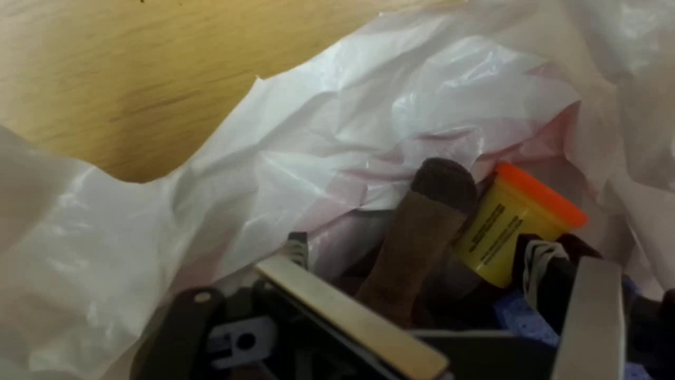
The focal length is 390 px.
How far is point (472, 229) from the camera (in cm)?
18.5
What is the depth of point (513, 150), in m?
0.193
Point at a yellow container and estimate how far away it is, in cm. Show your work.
Position in the image: (523, 209)
Edge pixels: (484, 279), (546, 186)
Apparent size = √((546 − 484)² + (279 − 186)²) = 112 px
Real size ≈ 5.0 cm
Distance = focal length × real size ÷ apparent size = 390 × 5.0 ÷ 112 = 17.4 cm
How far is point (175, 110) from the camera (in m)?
0.188
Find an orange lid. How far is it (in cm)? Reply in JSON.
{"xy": [538, 191], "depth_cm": 16.9}
